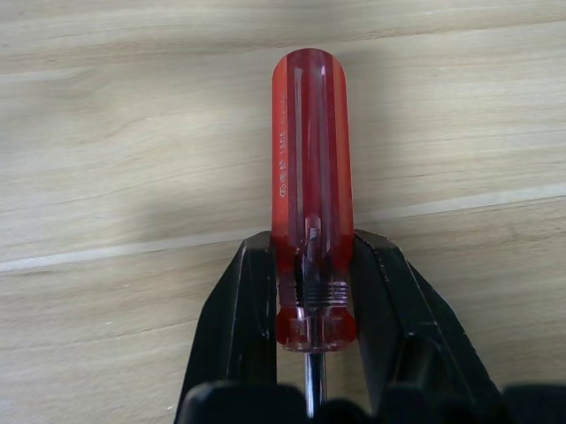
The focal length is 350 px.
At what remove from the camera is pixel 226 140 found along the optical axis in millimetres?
119

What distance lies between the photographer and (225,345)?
63 mm

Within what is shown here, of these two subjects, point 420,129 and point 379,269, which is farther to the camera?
point 420,129

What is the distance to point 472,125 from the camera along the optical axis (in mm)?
121

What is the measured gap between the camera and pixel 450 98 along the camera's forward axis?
0.403ft

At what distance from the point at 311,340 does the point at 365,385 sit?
29 millimetres

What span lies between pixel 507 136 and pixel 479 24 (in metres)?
0.047

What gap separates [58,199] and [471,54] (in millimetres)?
154

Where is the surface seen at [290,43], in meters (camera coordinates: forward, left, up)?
(0.129, -0.003, 0.063)

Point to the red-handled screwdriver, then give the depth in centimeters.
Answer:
(312, 190), 9.1 centimeters

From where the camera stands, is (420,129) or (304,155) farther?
(420,129)

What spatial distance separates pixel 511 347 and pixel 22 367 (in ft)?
0.466

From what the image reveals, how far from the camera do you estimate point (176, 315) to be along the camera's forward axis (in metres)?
0.104

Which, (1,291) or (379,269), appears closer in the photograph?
(379,269)

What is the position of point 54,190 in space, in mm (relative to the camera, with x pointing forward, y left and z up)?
(114, 76, 8)

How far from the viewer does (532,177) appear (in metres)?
0.116

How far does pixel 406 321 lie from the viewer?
64 millimetres

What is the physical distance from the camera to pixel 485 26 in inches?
5.14
